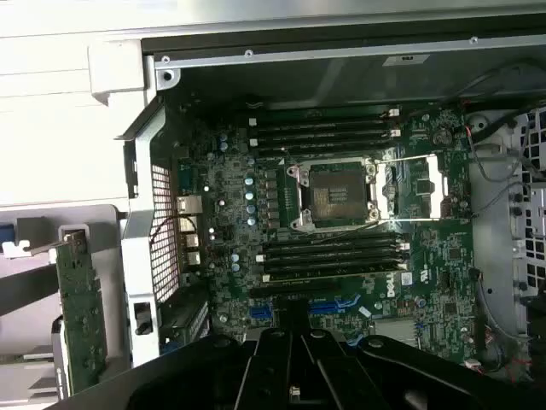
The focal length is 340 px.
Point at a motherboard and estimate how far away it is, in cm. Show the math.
Position in the image: (341, 213)
Opposite edges: (200, 241), (471, 231)
Size in pixels = √((471 − 200)² + (241 − 231)²) = 271 px
Physical size ≈ 28.8 cm
Distance = focal length × physical size ÷ size in pixels = 340 × 28.8 ÷ 271 = 36.1 cm
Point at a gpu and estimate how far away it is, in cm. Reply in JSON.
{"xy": [80, 316], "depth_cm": 30.9}
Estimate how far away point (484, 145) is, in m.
0.370
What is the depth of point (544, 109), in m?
0.336
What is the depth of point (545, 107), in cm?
33.7
